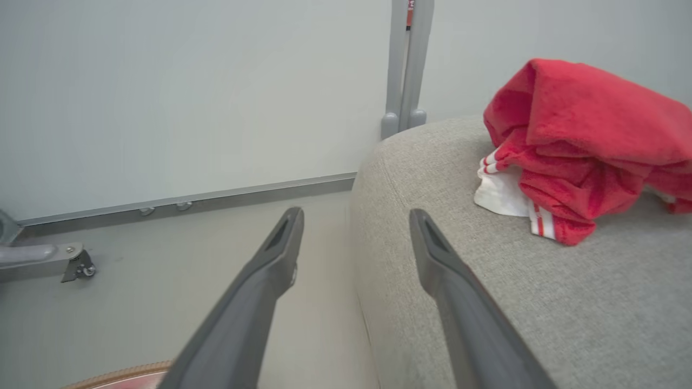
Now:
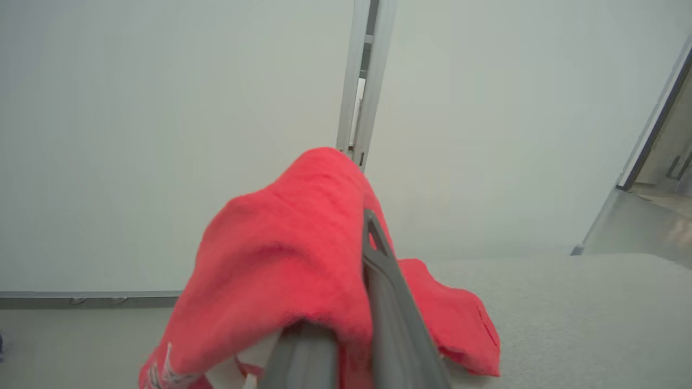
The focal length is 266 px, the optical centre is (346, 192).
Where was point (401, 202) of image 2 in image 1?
[473, 35]
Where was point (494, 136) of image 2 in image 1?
out of view
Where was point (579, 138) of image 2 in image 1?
out of view
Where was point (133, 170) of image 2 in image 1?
[134, 52]
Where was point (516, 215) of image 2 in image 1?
[624, 35]
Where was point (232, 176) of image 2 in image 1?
[252, 35]
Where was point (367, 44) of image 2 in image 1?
out of view
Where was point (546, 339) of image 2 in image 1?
out of view
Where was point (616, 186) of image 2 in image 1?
out of view
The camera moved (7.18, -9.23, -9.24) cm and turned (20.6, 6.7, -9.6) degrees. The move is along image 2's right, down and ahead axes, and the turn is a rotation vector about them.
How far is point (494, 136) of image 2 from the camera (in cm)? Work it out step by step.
In image 1: out of view, so can't triangulate
Estimated depth ≈ 69.6 cm
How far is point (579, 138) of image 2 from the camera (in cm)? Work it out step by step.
In image 1: out of view, so can't triangulate
Estimated depth ≈ 74.6 cm
